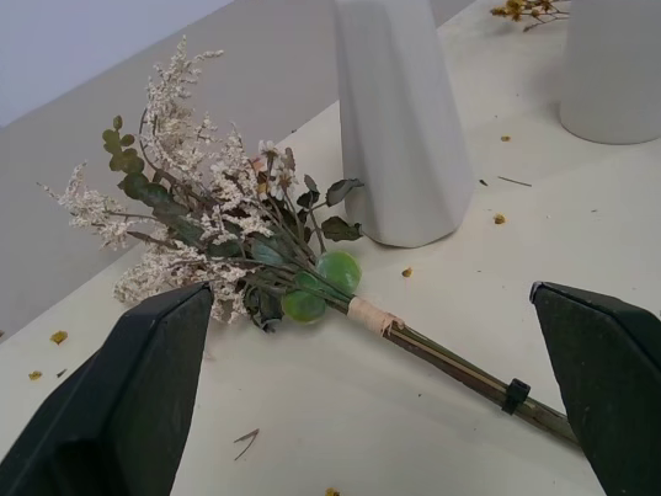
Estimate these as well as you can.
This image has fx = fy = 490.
please estimate depth for the surface at [150, 337]
[millimetres] Digits only.
73
Depth of the surface at [331, 342] from the viewer? [millimetres] Digits only.
271
Tell which is farther away: the leafy bouquet at [240, 243] or the surface at [168, 16].
surface at [168, 16]
Determine the distance from the surface at [331, 342] to the leafy bouquet at [240, 243]. [millimetres] Digits only.
75
distance from camera to the surface at [304, 469]? [millimetres] Digits only.
222
The surface at [499, 403] is it farther from camera than the surface at [368, 165]? Yes or no?
no
Where along the depth axis is the surface at [511, 84], counting from the camera? [millimetres] Digits only.
408
